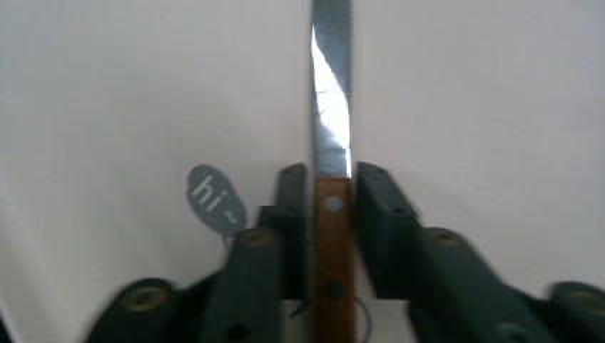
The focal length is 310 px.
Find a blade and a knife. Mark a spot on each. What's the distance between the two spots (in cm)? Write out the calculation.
Blade: pixel (330, 32), depth ≈ 12.5 cm
Knife: pixel (333, 293), depth ≈ 8.6 cm
Offset in the image plane ≈ 9.0 cm
Depth offset = 12.5 - 8.6 = 3.9 cm
Straight-line distance = √(offset in the image plane² + depth offset²) = √(9.0² + 3.9²) = 9.8 cm
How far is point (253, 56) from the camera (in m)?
0.13
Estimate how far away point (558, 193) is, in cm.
10.6
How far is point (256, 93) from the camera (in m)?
0.13
